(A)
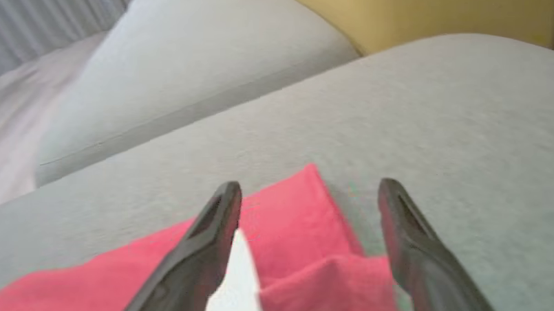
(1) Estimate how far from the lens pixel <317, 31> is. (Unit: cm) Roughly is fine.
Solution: 57 cm from the camera.
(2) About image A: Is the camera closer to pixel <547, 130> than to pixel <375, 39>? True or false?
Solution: true
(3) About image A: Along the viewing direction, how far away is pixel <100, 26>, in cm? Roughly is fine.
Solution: Roughly 325 cm.
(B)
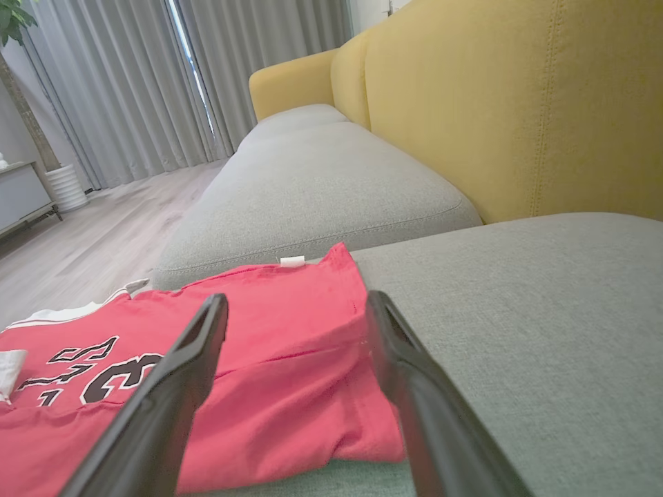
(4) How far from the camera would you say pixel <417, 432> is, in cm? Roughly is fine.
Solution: I'd estimate 7 cm.
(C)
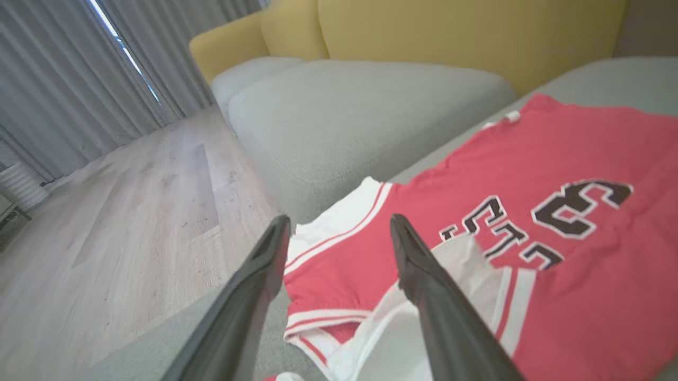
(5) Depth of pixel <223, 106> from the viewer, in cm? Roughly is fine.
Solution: Its depth is about 143 cm.
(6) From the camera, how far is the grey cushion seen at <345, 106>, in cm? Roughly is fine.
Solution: The camera is 60 cm from the grey cushion seen at <345, 106>.
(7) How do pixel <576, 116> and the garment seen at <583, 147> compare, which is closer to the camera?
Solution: Should be the garment seen at <583, 147>.
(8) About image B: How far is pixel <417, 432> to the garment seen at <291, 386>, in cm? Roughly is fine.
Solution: About 13 cm apart.
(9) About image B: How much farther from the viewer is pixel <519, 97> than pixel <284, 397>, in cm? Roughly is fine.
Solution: 29 cm behind.
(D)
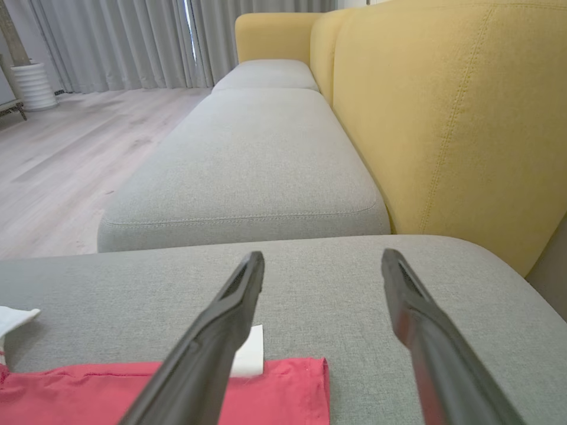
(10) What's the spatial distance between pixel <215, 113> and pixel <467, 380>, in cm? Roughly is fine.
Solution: That's roughly 105 cm.
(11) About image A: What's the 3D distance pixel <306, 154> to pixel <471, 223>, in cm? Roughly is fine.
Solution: Straight line: 12 cm.
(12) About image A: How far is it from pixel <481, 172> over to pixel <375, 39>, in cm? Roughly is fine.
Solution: Around 39 cm, point to point.
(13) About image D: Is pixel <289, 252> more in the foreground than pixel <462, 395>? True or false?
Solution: false
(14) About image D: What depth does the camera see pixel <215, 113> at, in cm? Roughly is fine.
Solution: The camera is 100 cm from pixel <215, 113>.
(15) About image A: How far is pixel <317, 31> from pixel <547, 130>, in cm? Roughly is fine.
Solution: Around 42 cm.
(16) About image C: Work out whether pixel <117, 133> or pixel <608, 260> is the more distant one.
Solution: Pixel <117, 133> sits farther back.
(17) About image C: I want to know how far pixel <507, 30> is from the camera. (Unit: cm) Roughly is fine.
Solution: Approximately 56 cm.
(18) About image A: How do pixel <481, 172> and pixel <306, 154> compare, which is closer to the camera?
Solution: Pixel <481, 172> is in front.
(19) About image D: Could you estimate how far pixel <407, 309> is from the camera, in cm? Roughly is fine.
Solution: About 8 cm.
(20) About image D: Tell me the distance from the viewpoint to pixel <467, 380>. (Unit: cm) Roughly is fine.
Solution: It's 6 cm away.
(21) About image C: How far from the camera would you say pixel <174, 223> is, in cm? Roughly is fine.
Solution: I'd say 116 cm.
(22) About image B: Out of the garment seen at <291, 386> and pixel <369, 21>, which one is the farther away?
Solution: Pixel <369, 21>, by depth.
